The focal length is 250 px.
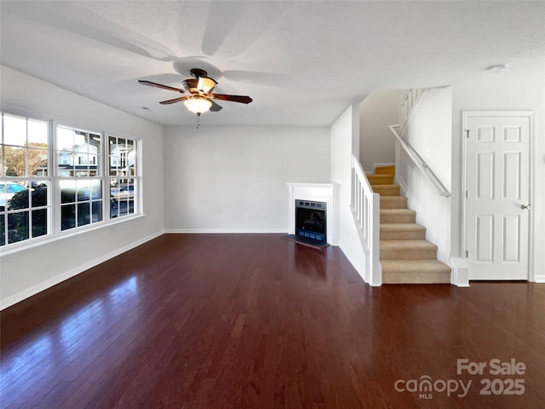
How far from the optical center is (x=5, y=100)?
270 centimetres

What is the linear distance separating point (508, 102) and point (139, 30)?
4273 millimetres

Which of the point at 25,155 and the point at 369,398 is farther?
the point at 25,155

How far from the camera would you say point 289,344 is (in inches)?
79.4

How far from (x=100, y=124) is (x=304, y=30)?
3656 mm

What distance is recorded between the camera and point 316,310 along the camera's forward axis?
2.55 m

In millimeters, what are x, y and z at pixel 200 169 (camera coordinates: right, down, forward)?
(-1737, -853, 6055)

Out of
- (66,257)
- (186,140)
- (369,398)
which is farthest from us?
(186,140)

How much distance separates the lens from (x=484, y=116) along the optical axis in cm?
320

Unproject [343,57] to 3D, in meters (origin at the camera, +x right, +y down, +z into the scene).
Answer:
(0.70, -1.45, 2.48)

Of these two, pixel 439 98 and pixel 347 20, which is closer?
pixel 347 20

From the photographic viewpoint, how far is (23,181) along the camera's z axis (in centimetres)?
295

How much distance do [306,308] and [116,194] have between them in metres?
3.98

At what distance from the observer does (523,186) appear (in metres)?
3.21

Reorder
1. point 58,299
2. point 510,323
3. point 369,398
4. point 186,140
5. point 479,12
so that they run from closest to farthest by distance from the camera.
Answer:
1. point 369,398
2. point 479,12
3. point 510,323
4. point 58,299
5. point 186,140

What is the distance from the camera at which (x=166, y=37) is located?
83.0 inches

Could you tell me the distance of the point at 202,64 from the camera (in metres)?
2.63

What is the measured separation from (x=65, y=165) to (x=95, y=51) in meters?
1.86

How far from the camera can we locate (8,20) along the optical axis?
6.30ft

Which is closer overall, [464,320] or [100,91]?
[464,320]

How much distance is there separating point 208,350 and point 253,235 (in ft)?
12.8

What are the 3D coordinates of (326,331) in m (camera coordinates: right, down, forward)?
(0.48, 1.11, 2.21)

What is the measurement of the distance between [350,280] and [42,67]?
437 centimetres
